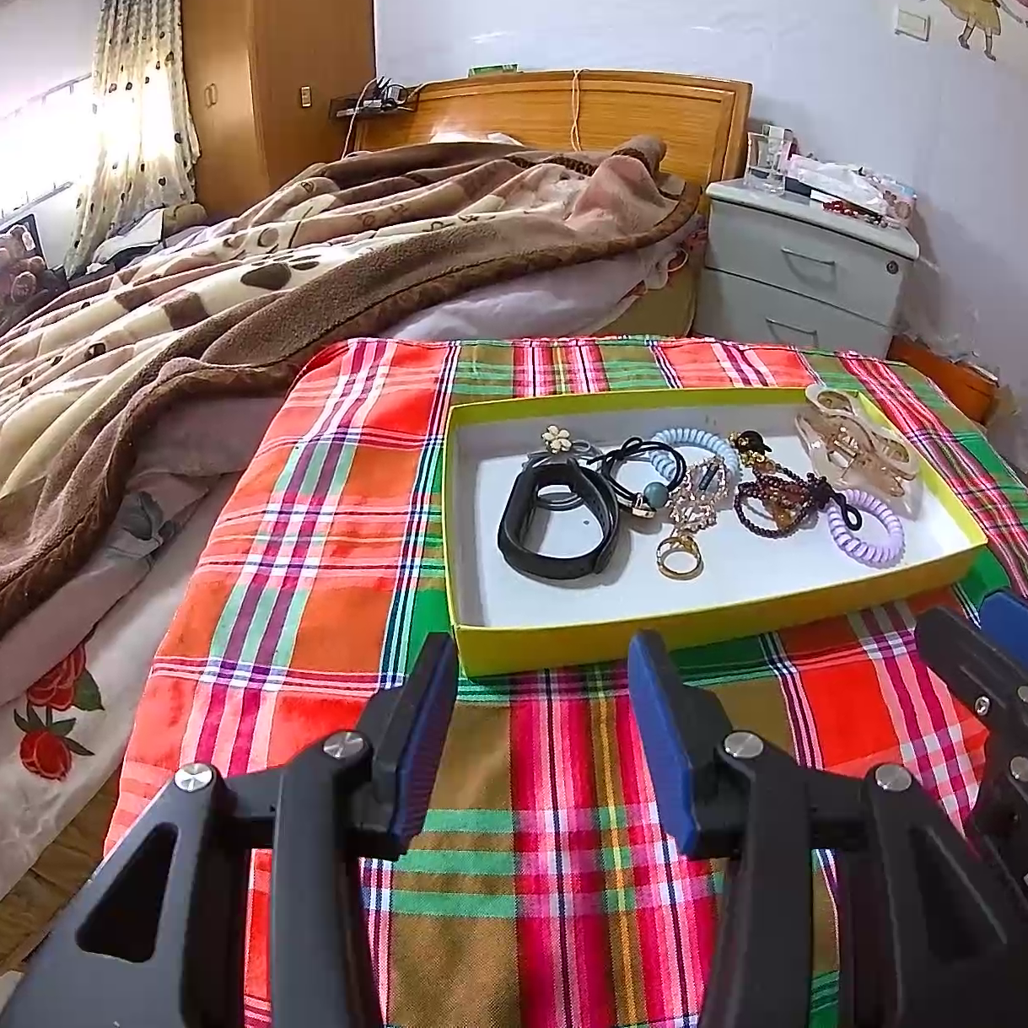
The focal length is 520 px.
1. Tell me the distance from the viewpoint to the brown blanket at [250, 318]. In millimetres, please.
447
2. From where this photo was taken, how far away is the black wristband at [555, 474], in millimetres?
265
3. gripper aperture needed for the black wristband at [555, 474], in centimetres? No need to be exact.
5
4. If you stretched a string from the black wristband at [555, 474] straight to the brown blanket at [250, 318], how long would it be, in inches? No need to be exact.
16
